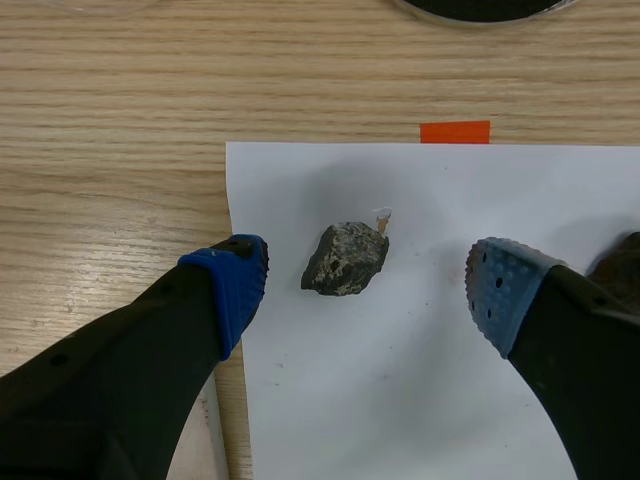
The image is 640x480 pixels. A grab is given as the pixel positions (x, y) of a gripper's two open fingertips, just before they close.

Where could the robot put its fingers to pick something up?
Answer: [[339, 306], [354, 189]]

